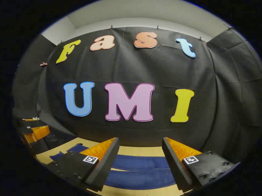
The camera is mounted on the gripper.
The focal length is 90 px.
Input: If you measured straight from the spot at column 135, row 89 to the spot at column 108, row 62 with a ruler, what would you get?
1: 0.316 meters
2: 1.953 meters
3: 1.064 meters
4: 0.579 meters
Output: 1
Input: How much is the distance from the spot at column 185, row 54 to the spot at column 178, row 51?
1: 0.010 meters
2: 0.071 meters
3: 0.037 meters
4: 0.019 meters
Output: 2
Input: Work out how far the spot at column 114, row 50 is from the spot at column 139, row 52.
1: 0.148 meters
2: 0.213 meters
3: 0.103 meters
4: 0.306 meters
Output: 2
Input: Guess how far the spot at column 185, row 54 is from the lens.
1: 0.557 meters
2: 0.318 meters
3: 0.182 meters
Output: 1
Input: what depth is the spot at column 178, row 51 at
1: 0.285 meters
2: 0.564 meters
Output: 2
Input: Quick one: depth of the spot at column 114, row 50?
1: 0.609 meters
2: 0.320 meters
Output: 1
